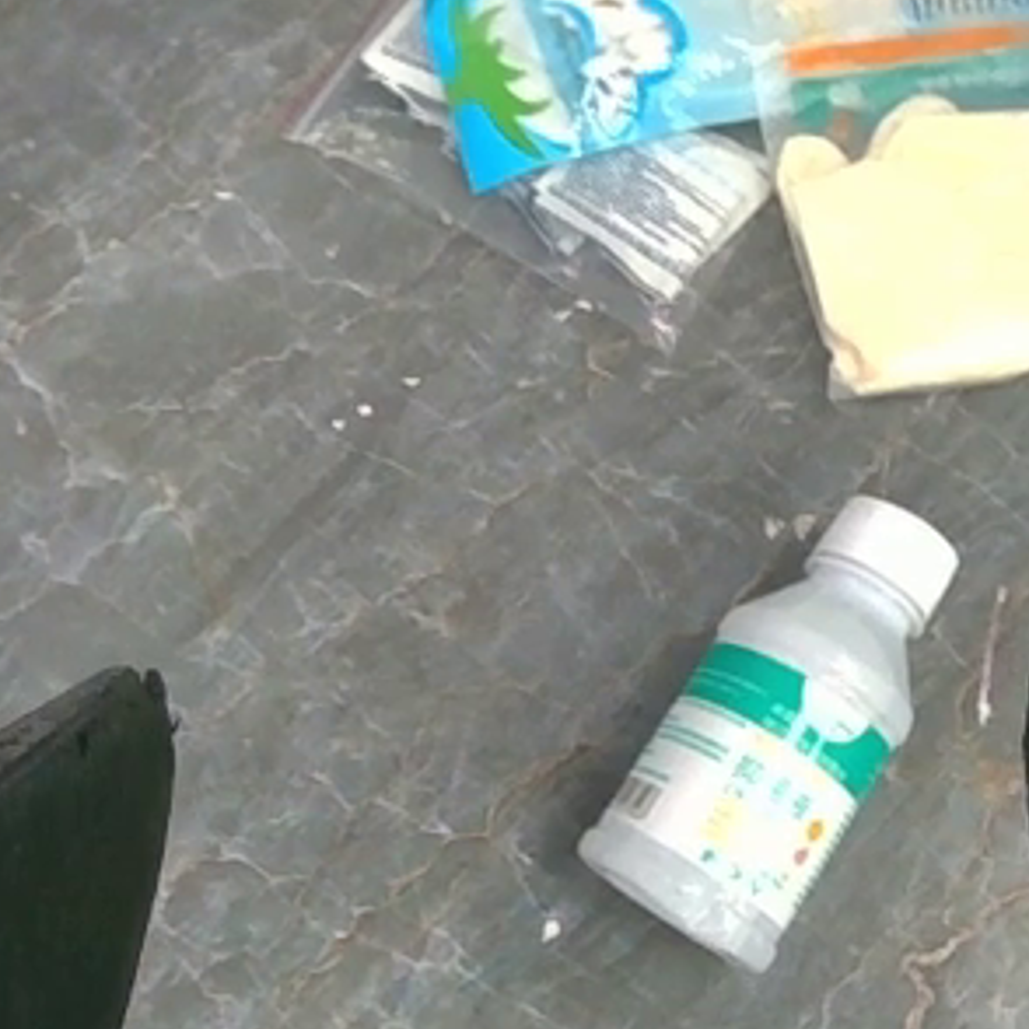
The bottle — real length, in cm?
=> I make the bottle about 10.1 centimeters.
Planning a pinch grasp: is the bottle narrower than the 3 centimeters finger gap?
=> No.
In this picture, how far from the camera is the bottle, in cm?
=> 30.1 centimeters, roughly.
